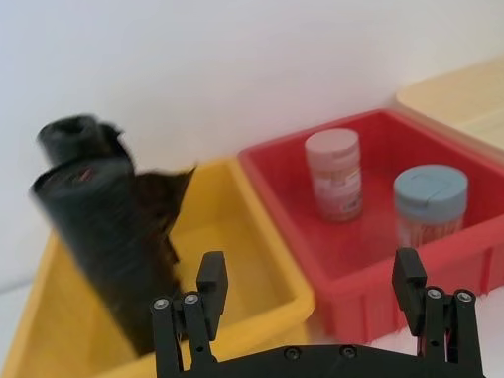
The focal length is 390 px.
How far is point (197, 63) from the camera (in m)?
0.367
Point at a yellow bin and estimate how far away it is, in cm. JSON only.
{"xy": [73, 349], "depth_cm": 28.2}
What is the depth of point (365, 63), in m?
0.445
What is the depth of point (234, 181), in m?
0.382
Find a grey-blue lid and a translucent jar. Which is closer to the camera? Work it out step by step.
Grey-blue lid: at (431, 192), depth ≈ 27.5 cm
Translucent jar: at (333, 156), depth ≈ 35.8 cm
Comparison: 27.5 < 35.8
Closer to the camera: grey-blue lid
